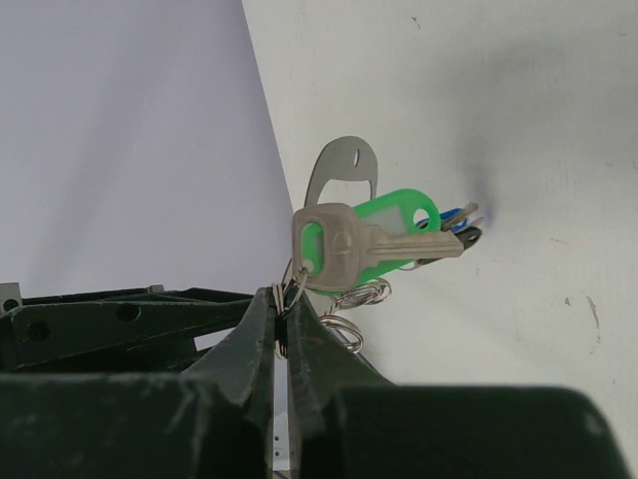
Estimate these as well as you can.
What's the as-the-crow-flies distance from the green key at column 365, row 239 to pixel column 69, row 109? Report lengths in cm. Number only.
70
What's the as-the-crow-flies distance from pixel column 613, row 24 to pixel column 594, row 137? Report lengths in cm. Number only.
5
What's the as-the-crow-flies distance from pixel column 4, row 244 to pixel column 598, row 267? Report lengths in cm. Number only.
79
What's the as-the-crow-flies distance from pixel column 434, row 34 to pixel column 108, row 191? Report lengths in cm. Number only.
61
Compare the depth of pixel column 613, row 24 and the green key at column 365, row 239; which is closer to the camera?
green key at column 365, row 239
What is the depth value of pixel column 598, row 267? Report lengths in cm. Number only.
23
